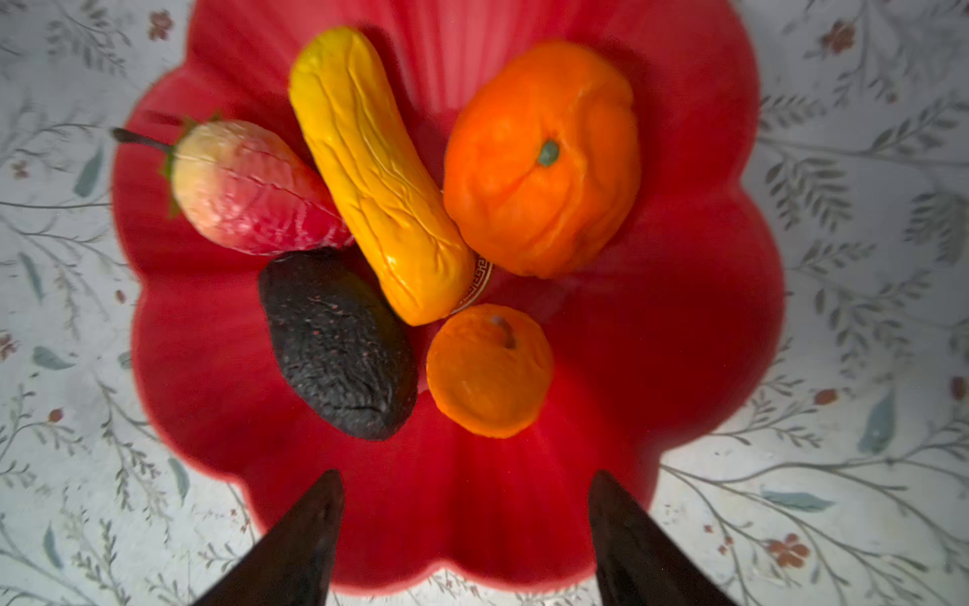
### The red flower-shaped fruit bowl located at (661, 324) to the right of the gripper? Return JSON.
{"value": true}

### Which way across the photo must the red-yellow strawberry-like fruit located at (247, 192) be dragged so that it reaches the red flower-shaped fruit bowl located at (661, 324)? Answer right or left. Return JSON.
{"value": "right"}

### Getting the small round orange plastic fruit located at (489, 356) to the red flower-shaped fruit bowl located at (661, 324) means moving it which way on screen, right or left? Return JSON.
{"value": "right"}

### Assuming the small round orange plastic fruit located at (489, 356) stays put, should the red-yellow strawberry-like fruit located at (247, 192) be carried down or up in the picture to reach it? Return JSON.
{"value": "down"}

